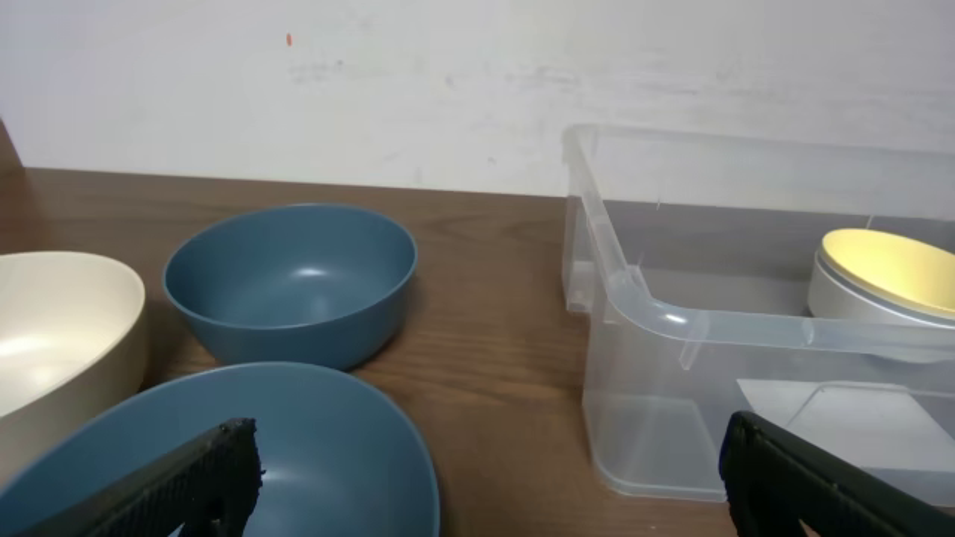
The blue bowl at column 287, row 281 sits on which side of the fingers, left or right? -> Confirmed: left.
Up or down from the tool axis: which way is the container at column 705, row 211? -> In the tool frame, pointing straight at the container at column 705, row 211 requires the gripper to move down.
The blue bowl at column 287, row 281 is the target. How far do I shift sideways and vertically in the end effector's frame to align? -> It's 6.3 inches left and 4.4 inches down in the gripper's frame.
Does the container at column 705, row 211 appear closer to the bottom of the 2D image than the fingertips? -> No.
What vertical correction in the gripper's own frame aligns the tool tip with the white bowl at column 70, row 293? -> The gripper should go 3.5 inches down.
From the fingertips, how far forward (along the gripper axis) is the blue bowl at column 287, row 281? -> 11.2 inches or so.
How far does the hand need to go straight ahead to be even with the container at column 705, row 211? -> Looks like 13.7 inches.
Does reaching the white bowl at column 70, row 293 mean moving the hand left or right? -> The answer is left.
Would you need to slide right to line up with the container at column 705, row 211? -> Yes.
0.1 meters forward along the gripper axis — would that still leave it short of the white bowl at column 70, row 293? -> Yes.
